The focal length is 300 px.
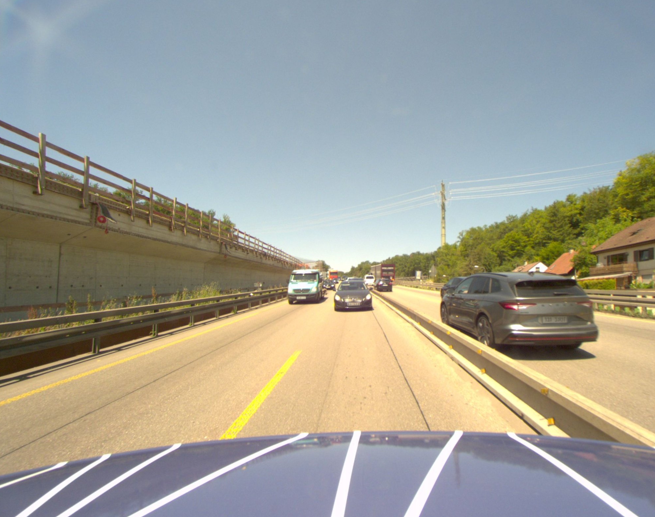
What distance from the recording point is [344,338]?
8.24 metres

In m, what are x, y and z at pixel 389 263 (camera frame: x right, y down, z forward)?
(11.43, 1.11, 53.70)

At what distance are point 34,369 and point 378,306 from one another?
13621 mm

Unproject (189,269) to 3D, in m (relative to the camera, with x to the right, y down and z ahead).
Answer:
(-8.27, 0.78, 19.27)

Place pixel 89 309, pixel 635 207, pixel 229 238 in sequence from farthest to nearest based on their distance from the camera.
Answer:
pixel 635 207
pixel 229 238
pixel 89 309

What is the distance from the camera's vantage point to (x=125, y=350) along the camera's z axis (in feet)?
26.4

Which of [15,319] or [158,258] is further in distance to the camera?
[158,258]

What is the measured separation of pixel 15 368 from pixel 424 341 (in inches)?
339

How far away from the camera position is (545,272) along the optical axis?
5048cm

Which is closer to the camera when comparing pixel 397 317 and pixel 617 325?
pixel 617 325

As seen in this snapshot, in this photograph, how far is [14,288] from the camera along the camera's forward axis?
9797 millimetres

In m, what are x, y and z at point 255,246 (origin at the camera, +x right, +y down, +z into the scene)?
(-6.32, -0.98, 28.21)

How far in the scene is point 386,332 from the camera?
892 cm

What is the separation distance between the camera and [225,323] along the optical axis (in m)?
12.2

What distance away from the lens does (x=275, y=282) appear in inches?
1612

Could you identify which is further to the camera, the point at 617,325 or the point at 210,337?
the point at 210,337

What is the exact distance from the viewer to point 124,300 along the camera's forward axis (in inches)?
468

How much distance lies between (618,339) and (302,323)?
948 centimetres

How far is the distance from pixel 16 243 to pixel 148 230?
4496 mm

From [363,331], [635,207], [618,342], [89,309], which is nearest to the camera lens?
[618,342]

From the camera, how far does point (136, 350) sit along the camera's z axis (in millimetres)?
7994

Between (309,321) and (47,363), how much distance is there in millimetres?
7248

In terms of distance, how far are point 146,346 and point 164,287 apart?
9.32m
